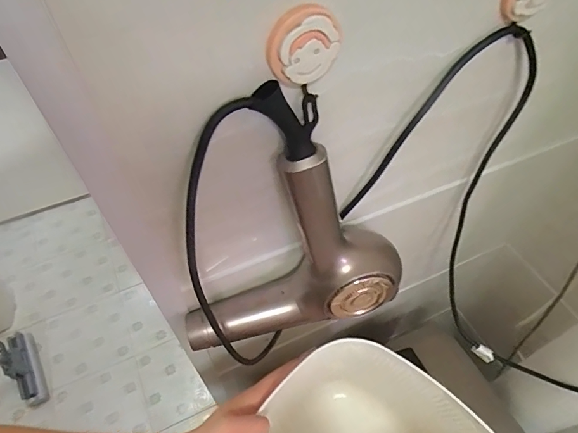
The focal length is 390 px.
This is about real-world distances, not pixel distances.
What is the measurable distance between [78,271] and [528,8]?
1842 millimetres

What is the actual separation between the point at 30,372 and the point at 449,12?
1.635 metres

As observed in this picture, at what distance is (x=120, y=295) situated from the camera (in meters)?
1.638

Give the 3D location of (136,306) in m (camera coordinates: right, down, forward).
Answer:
(-0.615, 0.362, 1.588)

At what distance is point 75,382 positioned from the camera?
4.694ft

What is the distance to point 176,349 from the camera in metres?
1.512

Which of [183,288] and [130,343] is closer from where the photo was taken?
[183,288]

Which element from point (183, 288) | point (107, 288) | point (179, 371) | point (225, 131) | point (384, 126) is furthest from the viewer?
point (107, 288)

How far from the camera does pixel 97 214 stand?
1.875 meters

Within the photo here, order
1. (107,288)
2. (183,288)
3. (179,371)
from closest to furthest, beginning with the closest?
(183,288) → (179,371) → (107,288)

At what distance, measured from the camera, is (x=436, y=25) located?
284 mm

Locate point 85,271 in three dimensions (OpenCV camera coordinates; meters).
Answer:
(-0.885, 0.239, 1.715)

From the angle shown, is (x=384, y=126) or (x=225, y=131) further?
(x=384, y=126)

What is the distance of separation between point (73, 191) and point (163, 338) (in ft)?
3.018

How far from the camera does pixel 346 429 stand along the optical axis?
578 mm

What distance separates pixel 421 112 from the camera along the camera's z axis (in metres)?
0.335

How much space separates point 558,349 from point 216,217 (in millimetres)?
541

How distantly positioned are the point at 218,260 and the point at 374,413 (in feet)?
1.217

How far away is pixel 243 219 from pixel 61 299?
1.618 meters

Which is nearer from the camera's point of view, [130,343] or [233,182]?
[233,182]

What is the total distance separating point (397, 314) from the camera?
82.3 cm

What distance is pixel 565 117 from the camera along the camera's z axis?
0.478 meters

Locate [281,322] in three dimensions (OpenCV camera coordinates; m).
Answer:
(-0.008, 0.114, 0.424)
